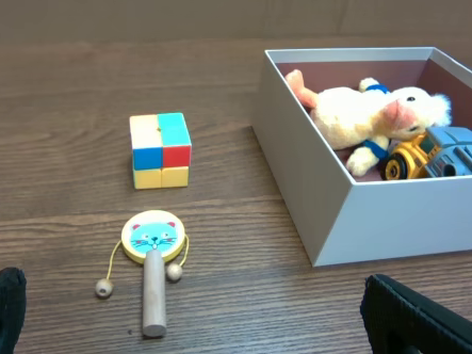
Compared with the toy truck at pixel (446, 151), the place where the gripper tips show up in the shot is lower.
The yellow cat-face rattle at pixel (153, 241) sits 17.6 centimeters from the gripper's fingertips.
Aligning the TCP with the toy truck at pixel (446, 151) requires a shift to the right.
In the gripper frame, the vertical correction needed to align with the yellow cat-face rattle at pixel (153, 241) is 9.9 centimeters down.
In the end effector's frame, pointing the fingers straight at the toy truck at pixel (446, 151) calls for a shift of 20.3 centimeters right and 4.1 centimeters down.
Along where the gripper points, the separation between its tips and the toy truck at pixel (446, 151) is 18.2 centimeters.
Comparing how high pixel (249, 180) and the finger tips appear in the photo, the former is higher.
